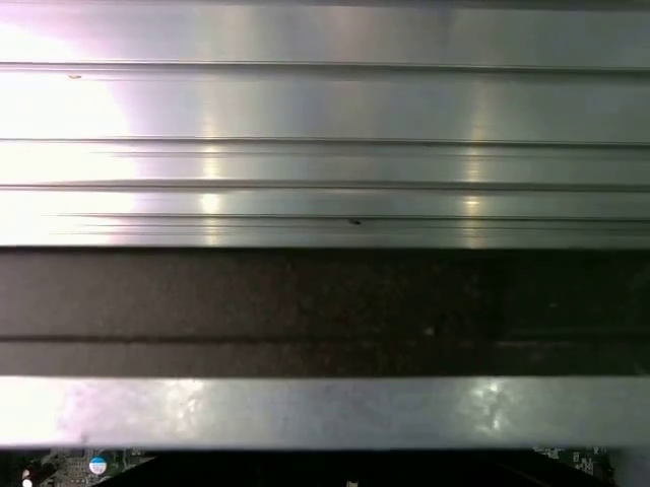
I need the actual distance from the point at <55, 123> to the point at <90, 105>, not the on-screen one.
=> 0.8 in
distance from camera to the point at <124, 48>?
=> 8.1 in
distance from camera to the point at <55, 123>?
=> 8.2 in
